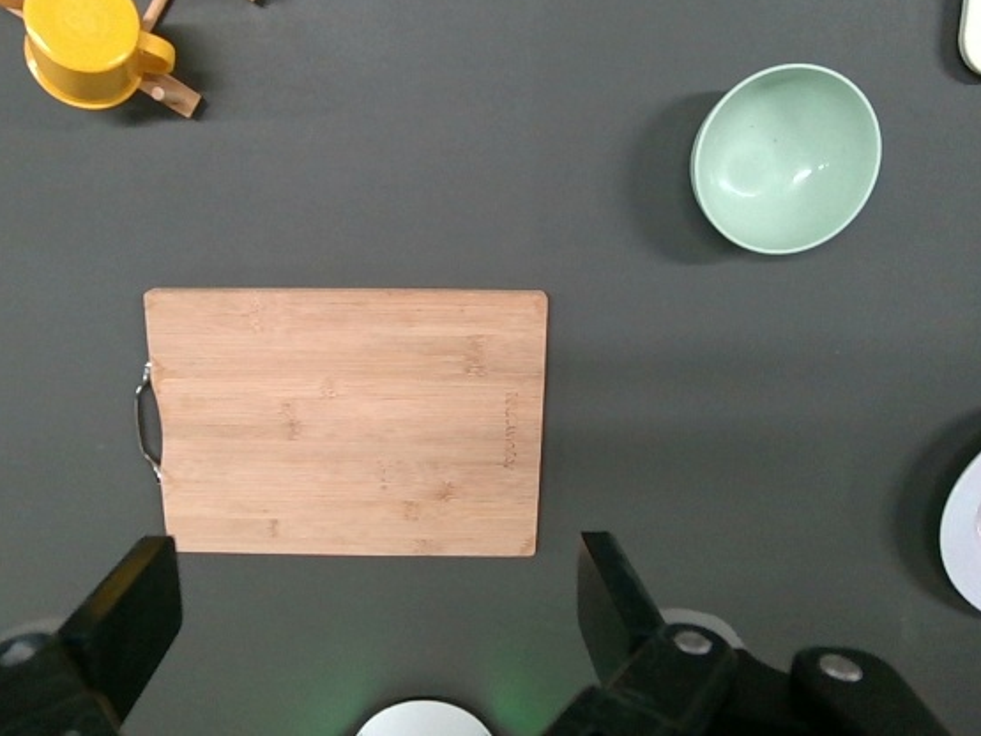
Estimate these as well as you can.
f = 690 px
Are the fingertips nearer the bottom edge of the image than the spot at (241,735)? No.
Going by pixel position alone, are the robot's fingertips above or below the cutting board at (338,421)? Below.
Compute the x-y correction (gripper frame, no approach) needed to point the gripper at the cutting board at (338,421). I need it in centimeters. 6.4 centimeters left, 6.3 centimeters down.
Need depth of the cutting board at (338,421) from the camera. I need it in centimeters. 58.9 centimeters.
